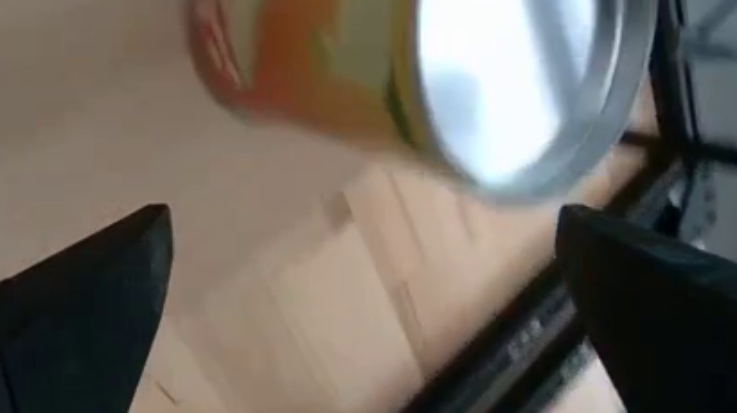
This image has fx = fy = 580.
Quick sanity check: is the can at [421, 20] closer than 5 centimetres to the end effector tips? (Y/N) Y
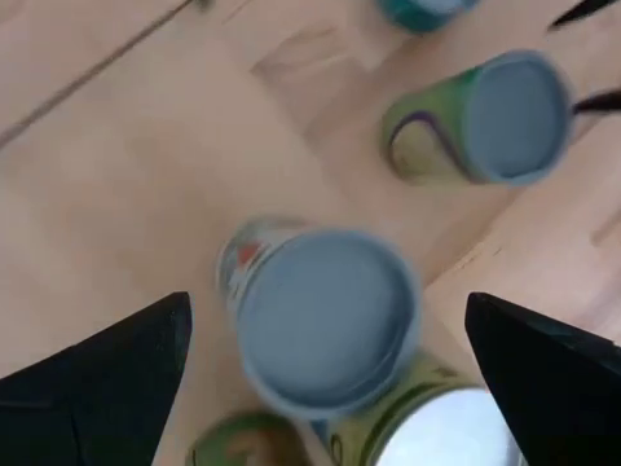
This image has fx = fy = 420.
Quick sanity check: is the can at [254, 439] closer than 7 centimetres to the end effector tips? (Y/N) N
